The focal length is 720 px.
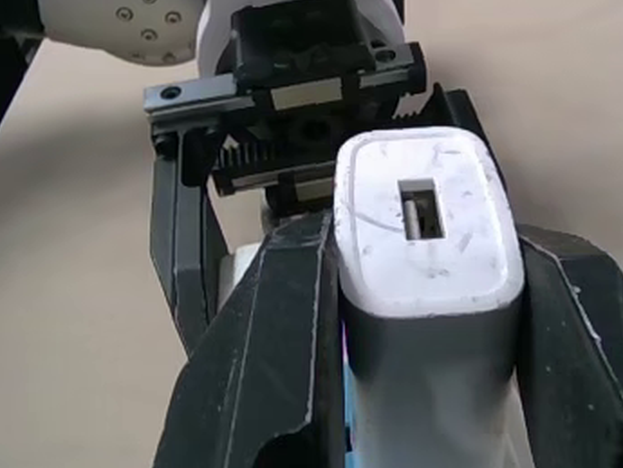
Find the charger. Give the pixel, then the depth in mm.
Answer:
(428, 280), 84 mm

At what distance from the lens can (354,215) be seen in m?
0.09

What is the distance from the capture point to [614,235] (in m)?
0.21

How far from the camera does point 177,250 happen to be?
0.544 feet

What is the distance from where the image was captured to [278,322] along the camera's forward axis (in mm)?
73

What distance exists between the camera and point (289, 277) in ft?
0.26

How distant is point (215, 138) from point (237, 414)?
132mm

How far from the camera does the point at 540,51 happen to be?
0.31 m

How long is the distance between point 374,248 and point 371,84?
0.333ft

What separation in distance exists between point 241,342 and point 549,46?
285mm

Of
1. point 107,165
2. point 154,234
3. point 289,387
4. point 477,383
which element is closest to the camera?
point 289,387

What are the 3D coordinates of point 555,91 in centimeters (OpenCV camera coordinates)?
(9.9, -5.8, 28.2)

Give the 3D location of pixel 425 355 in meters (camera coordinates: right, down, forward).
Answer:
(0.014, 0.014, 0.086)

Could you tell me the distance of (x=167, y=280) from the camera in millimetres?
165

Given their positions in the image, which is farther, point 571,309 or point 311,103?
point 311,103

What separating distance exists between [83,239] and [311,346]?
0.22 metres

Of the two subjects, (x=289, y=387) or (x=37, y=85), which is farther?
(x=37, y=85)

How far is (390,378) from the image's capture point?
3.53 inches
